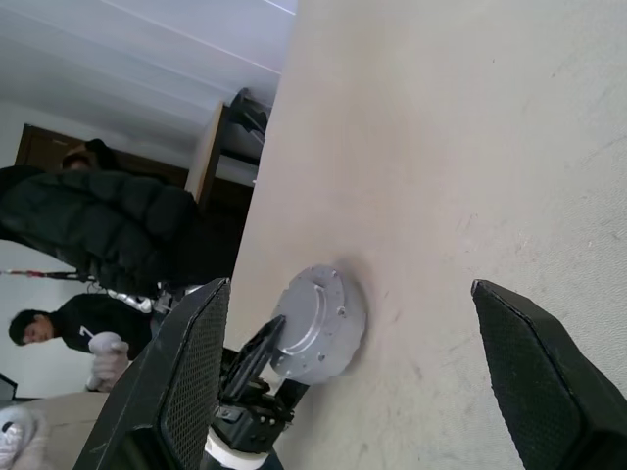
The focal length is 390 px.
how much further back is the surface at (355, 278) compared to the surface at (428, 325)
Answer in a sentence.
Relative to the camera, the surface at (355, 278) is deeper than the surface at (428, 325) by 3.0 in.
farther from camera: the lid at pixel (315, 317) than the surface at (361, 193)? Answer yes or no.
No
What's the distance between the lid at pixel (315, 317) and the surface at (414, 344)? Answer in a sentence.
The lid at pixel (315, 317) and the surface at (414, 344) are 2.8 in apart.
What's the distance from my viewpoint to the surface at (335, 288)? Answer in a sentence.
The surface at (335, 288) appears at a camera distance of 10.9 in.
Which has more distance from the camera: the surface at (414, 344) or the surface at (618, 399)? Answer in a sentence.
Between the surface at (618, 399) and the surface at (414, 344), the more distant from the lens is the surface at (414, 344).
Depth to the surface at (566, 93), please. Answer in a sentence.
Along the camera's viewing axis, the surface at (566, 93) is 6.8 in out.
